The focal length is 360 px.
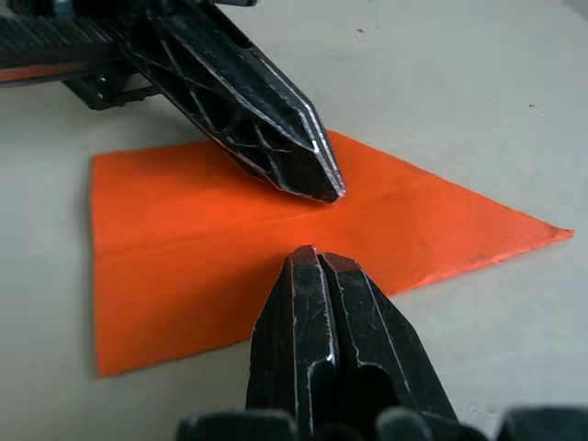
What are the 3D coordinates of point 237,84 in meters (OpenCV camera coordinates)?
(-0.015, -0.036, 0.095)

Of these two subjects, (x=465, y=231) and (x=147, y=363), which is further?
(x=465, y=231)

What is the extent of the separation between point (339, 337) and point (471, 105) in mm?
125

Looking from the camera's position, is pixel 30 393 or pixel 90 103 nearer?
pixel 30 393

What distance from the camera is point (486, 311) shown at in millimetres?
96

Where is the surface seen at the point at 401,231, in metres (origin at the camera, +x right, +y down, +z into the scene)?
(0.034, 0.004, 0.115)

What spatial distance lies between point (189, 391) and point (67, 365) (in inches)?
1.15

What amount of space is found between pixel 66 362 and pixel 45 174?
0.058 m

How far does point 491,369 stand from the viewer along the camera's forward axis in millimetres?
88

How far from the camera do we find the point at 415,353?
0.062 metres

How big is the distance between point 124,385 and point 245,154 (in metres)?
0.066

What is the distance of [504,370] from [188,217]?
0.094m

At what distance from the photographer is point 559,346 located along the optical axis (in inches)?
3.65

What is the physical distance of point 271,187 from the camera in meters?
0.119

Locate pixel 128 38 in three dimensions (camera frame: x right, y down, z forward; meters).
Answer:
(-0.045, -0.049, 0.096)

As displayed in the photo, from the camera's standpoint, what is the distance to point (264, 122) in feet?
0.320

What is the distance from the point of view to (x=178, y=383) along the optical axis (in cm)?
8.4

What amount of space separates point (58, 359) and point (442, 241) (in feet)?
0.356

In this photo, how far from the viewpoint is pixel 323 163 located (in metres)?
0.104

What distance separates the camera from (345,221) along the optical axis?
11.5 centimetres

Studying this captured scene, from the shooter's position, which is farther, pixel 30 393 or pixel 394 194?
pixel 394 194
